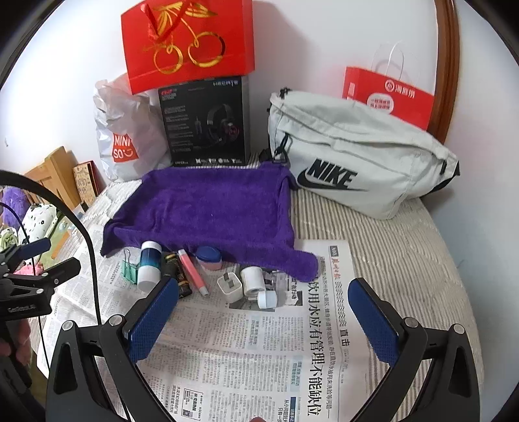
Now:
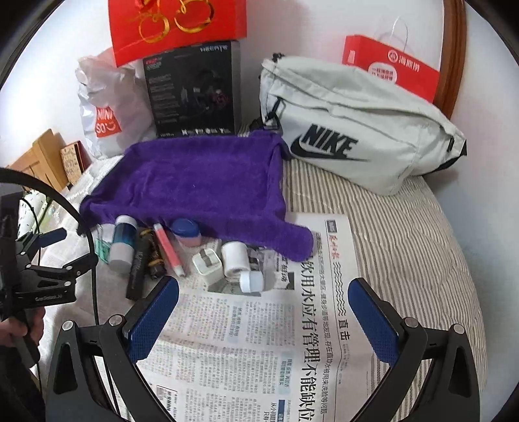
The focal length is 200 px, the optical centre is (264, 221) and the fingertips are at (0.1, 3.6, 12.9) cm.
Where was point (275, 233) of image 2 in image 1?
[286, 259]
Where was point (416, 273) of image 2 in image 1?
[409, 289]
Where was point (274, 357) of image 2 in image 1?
[286, 360]
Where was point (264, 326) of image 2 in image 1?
[277, 335]
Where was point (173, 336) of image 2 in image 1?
[200, 346]
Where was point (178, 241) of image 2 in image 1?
[201, 265]
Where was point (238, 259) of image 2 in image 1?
[256, 281]
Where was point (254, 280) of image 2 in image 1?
[269, 298]
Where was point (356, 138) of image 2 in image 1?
[355, 171]
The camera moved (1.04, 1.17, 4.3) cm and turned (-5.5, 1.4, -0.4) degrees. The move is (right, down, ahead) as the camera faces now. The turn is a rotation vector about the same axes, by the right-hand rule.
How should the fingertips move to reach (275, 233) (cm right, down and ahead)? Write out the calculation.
Same point in image 1: (286, 259)
Lens distortion: small
With the camera's turn undone = (286, 259) rotated by (5.5, -1.4, 0.4) degrees = (281, 239)
Parallax in x = 281 - 275 = 6 px, too small to triangulate
Estimated depth: about 22.4 cm
Right of the camera = (x - centre x) * depth / focal length = (275 - 264) * 22.4 / 200 = 1.2 cm
Down from the camera = (y - centre y) * depth / focal length = (233 - 221) * 22.4 / 200 = 1.3 cm
From the fingertips = (right, down, depth) - fingertips = (1.2, 1.3, 22.4) - (0.1, 3.6, 12.9) = (1.1, -2.3, 9.5) cm
Would closing now pinch that exact spot? no
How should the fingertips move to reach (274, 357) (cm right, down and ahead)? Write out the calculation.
Same point in image 1: (286, 360)
Lens distortion: too large to triangulate
Estimated depth: about 14.9 cm
Right of the camera: about 0.9 cm
Down from the camera: about 12.2 cm
From the fingertips = (right, down, depth) - fingertips = (0.9, 12.2, 14.9) - (0.1, 3.6, 12.9) = (0.8, 8.6, 2.0) cm
Would closing now pinch that exact spot? no
